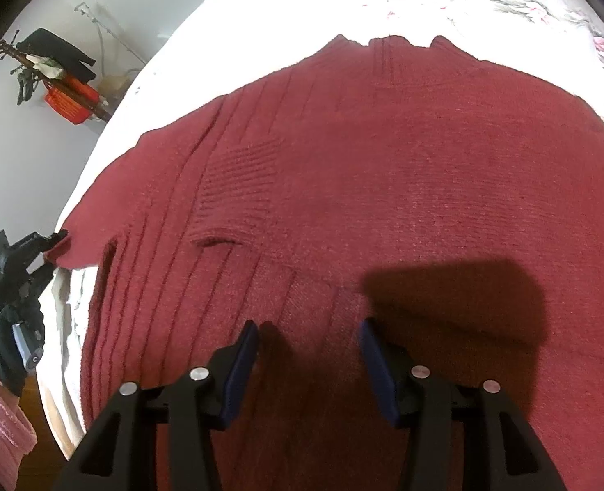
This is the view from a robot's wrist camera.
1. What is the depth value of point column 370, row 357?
Around 9.1 cm.
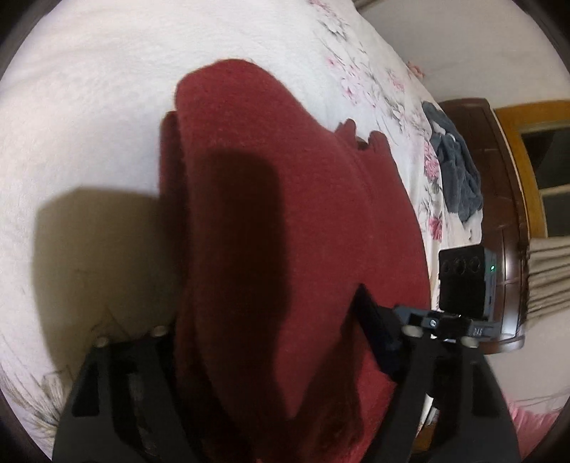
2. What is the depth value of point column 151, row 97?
Around 8.8 cm.
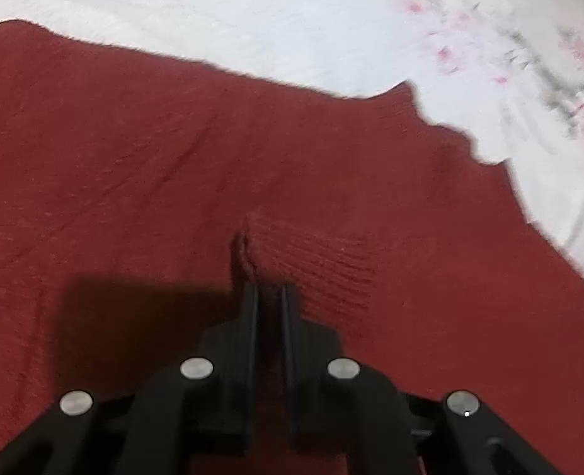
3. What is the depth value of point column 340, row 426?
Around 7.6 cm.
